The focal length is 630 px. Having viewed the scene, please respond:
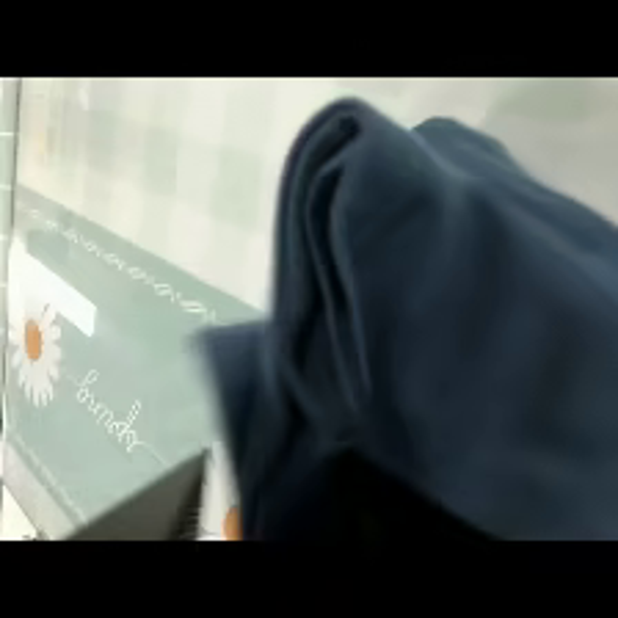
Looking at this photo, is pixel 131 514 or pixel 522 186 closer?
pixel 131 514

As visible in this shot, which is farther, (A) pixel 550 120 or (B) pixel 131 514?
(A) pixel 550 120

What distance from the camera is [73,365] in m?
0.530

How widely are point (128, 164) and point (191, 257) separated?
0.321ft

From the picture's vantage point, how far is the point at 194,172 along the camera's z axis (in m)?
0.373

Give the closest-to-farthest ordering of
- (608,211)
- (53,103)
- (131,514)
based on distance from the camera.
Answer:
(131,514) → (608,211) → (53,103)

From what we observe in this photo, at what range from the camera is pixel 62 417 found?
0.563 m

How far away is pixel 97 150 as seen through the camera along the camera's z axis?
1.515ft

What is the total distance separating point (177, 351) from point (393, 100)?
206mm

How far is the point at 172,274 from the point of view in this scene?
0.400m

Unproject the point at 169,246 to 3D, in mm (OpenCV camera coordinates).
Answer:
(-62, -61, 400)

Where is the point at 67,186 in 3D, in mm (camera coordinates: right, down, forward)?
(-160, -126, 505)

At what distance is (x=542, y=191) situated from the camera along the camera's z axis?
0.213 meters

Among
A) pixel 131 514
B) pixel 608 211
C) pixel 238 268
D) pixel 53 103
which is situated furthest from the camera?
pixel 53 103

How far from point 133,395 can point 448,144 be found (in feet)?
0.972

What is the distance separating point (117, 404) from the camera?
18.67 inches

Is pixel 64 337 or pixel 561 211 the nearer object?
pixel 561 211

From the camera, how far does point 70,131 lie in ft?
1.615

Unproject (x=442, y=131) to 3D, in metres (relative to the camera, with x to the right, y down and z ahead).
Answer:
(0.066, -0.080, 0.238)

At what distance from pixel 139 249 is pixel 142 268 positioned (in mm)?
14

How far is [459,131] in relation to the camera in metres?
0.236

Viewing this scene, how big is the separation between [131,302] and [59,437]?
0.196m

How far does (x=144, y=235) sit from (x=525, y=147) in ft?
0.865
